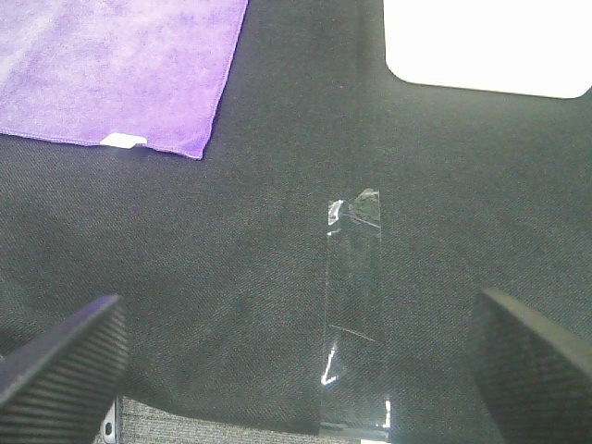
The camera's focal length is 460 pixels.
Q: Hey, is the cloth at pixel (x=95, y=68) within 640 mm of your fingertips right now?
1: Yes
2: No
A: 1: Yes
